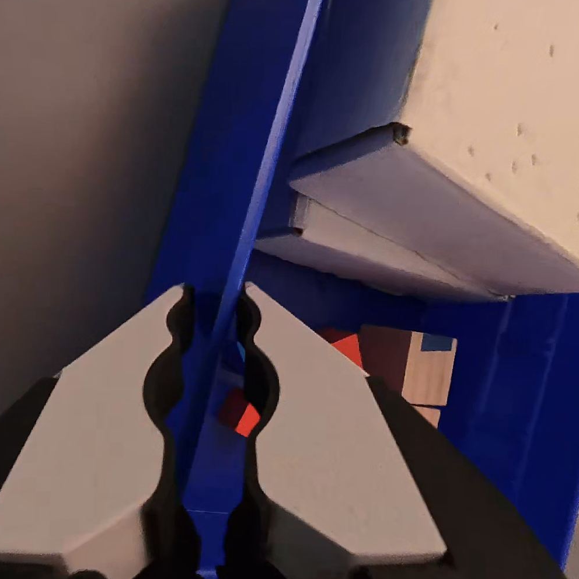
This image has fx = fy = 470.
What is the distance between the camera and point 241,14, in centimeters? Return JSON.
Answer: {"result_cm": 19.9}
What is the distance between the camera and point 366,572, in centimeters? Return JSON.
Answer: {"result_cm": 6.1}
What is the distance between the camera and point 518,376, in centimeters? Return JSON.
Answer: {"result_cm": 27.0}
